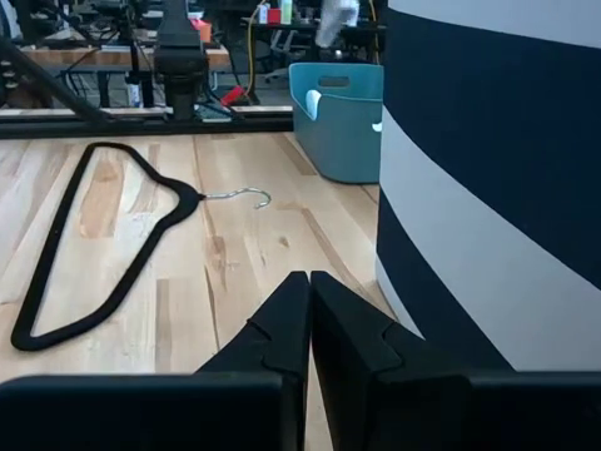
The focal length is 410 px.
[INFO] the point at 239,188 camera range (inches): 21
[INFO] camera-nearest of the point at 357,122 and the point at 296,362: point at 296,362
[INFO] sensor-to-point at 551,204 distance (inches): 6
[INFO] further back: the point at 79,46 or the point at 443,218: point at 79,46
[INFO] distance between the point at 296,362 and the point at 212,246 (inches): 14
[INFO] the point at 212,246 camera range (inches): 16
